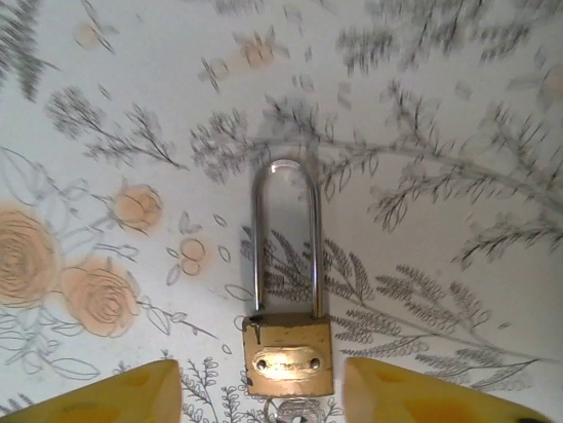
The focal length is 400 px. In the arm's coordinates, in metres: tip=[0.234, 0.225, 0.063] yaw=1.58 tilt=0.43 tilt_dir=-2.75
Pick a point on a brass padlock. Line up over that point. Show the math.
Brass padlock: at (288, 352)
Going straight down, the gripper lands at: (282, 329)
Offset right in the image ≈ 0.002 m
Offset up in the image ≈ -0.008 m
Image right, in the arm's axes = (cos(yaw), sin(yaw)) = (cos(1.58), sin(1.58)) = (-0.009, 1.000)
Image up, in the arm's axes = (-sin(yaw), cos(yaw)) = (-1.000, -0.009)
Move = offset right × image right + offset up × image up = 0.002 × (-0.009, 1.000) + (-0.008) × (-1.000, -0.009) = (0.008, 0.002) m
Target = tip + move = (0.234, 0.225) + (0.008, 0.002) = (0.242, 0.227) m
Distance to move = √(0.008² + 0.002²) = 0.008 m
Lined up before the move (within 0.02 m)? 0.008 < 0.02, so yes
